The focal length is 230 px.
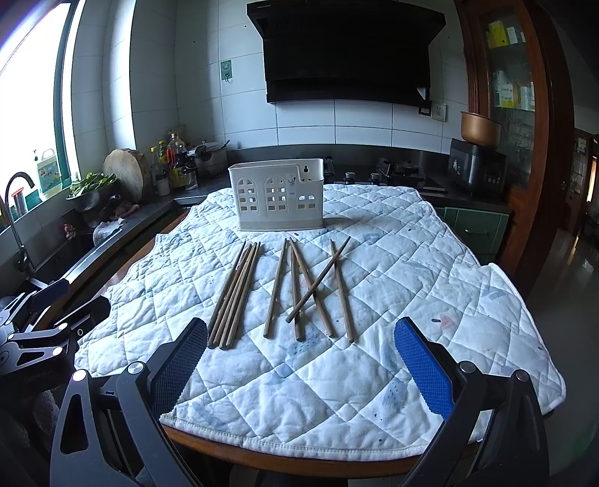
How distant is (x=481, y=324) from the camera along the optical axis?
229mm

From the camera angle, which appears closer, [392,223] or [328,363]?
[328,363]

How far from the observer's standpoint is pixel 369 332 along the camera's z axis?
25.7cm

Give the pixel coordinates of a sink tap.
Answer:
(7, 198)

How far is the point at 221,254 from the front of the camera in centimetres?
43.2

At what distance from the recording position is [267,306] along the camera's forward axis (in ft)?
1.005

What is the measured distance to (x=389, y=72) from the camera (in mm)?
845

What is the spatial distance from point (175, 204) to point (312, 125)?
842mm

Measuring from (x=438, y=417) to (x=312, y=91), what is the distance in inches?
51.89

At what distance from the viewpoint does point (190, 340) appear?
8.8cm

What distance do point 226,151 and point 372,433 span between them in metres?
1.358

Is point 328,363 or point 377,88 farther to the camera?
point 377,88

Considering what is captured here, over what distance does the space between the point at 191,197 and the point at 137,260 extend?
53.5 cm

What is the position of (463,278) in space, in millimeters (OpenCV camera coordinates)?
(279, 40, 316)

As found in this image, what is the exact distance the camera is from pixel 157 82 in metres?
0.864

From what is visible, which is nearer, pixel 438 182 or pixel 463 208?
pixel 463 208

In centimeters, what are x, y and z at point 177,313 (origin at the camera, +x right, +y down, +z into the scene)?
(-17.8, 8.5, 29.9)

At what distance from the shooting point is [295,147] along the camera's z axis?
1210mm

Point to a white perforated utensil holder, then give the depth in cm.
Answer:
(279, 200), 46.4 cm

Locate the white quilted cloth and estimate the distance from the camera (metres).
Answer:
(431, 285), 0.319 metres
